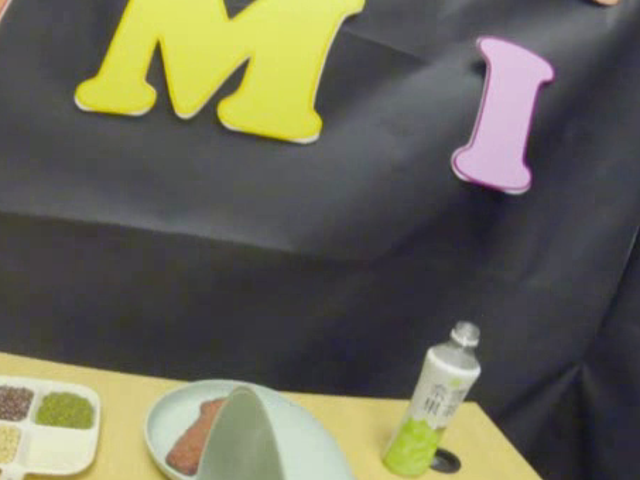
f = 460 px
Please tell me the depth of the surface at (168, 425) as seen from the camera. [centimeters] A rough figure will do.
~47 cm
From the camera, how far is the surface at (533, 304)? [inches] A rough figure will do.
~32 in
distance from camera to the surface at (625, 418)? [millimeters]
~731 mm
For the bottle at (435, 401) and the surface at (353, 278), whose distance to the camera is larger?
the surface at (353, 278)
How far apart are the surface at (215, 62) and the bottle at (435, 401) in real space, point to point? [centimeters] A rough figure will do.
~57 cm
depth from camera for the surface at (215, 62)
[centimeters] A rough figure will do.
~58 cm
